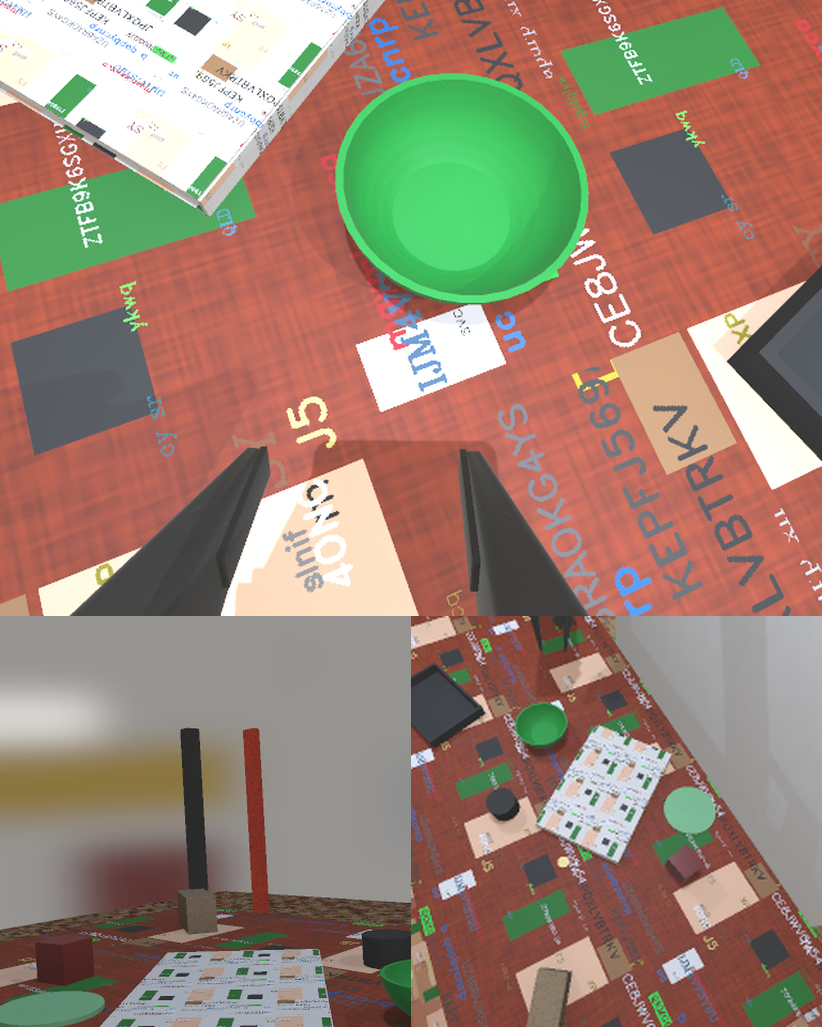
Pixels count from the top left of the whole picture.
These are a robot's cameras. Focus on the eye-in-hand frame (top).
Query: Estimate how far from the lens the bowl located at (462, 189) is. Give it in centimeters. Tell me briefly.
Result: The bowl located at (462, 189) is at a depth of 24.3cm.
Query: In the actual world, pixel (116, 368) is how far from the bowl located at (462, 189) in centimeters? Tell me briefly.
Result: distance from pixel (116, 368) to the bowl located at (462, 189) is roughly 16.3cm
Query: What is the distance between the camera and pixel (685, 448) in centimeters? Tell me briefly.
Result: The distance from the camera to pixel (685, 448) is 22.3cm.
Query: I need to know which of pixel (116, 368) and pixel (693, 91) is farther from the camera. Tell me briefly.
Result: Comparing how far pixel (116, 368) and pixel (693, 91) are from the camera, the farther is pixel (693, 91).
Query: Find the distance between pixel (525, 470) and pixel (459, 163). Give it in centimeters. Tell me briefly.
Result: The 3D distance between pixel (525, 470) and pixel (459, 163) comes to 13.8cm.
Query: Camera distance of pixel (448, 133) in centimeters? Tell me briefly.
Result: The z-distance from the camera to pixel (448, 133) is 24.1cm.
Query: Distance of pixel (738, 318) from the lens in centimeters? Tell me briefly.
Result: Looking through the camera, pixel (738, 318) is about 24.2cm away.
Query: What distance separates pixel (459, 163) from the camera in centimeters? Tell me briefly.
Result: Pixel (459, 163) has a depth from the camera of 24.6cm.
